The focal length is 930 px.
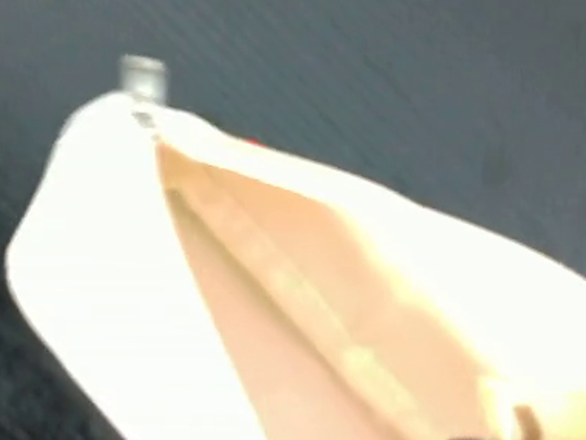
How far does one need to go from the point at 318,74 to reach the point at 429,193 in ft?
0.159

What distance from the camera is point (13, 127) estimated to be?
0.828 ft

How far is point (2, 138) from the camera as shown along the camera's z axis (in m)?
0.251

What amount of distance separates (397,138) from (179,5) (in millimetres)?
75

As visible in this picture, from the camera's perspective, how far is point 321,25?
11.25 inches

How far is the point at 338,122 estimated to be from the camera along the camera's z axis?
281 mm

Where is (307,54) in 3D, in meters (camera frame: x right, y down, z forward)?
(0.004, -0.049, 0.283)

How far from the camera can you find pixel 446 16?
0.299 meters

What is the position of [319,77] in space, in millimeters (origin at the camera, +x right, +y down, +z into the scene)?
(8, -42, 282)

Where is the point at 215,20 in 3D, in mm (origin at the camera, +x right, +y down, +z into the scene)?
(-23, -58, 276)

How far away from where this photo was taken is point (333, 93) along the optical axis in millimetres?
283

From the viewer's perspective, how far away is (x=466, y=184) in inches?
11.40

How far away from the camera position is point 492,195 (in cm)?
29.1

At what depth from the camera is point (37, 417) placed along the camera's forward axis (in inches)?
9.45
